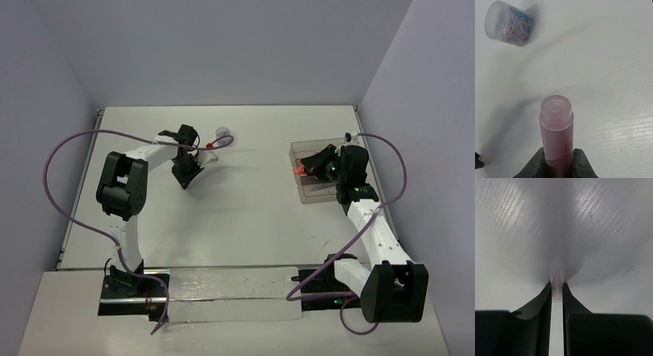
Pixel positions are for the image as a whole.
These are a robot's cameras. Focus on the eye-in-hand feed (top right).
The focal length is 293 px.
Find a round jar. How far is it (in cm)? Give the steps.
Position in the image: (509, 21)
Endpoints: (485, 16), (532, 31)
Apparent size = √((532 - 485)² + (31 - 16)²) = 49 px
Real size ≈ 7.5 cm
Distance = focal length · real size / apparent size = 293 · 7.5 / 49 = 44.8 cm
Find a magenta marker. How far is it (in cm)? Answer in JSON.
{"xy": [556, 119], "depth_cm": 9.7}
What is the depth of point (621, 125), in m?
0.336
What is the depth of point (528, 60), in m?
0.468
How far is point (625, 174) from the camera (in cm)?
32.8
